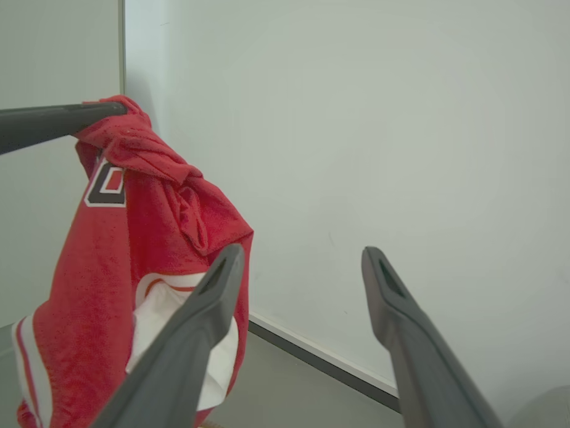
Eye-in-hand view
Where along the depth axis is the hanging garment at (98,286), counting from the camera?
A) 633 mm
B) 321 mm
C) 163 mm
D) 83 mm
C
Camera-to-point at (6,304) range?
A) 473 mm
B) 219 mm
C) 697 mm
D) 322 mm
C
Can you tell how far the point at (84,77) is from the camera?
A) 767 mm
B) 409 mm
C) 1440 mm
D) 2702 mm
A
